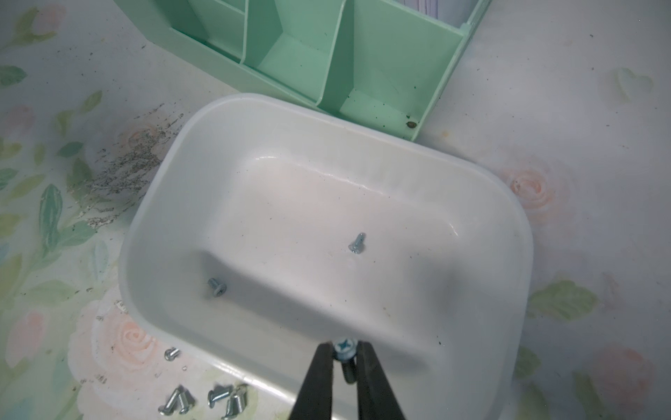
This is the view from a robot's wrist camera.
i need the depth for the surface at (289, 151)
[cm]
~22.5 cm.
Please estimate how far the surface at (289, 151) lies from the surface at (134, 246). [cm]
~13.6 cm.
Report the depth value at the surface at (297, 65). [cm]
~22.6 cm.
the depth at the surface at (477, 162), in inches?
~8.9 in.
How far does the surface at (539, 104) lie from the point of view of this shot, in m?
~0.236 m.
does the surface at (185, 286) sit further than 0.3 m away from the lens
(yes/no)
No.
